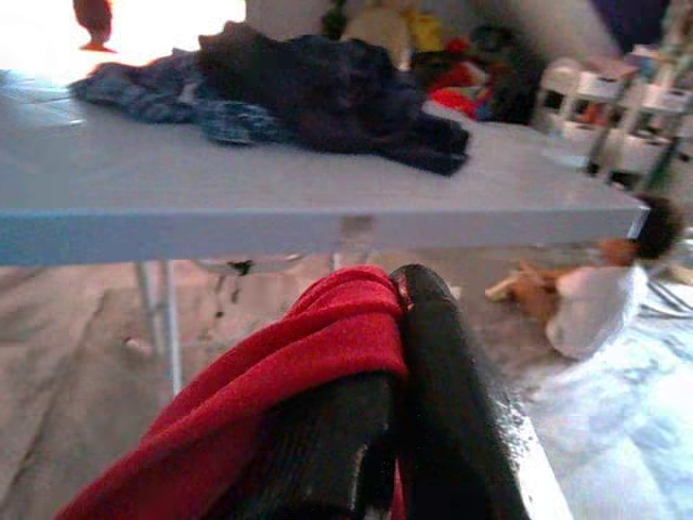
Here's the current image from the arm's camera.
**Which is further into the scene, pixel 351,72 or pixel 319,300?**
pixel 351,72

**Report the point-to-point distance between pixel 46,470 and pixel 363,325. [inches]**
42.3

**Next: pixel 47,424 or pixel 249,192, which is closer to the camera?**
pixel 249,192

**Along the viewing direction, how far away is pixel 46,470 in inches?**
33.8

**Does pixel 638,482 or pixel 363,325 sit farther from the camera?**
pixel 638,482

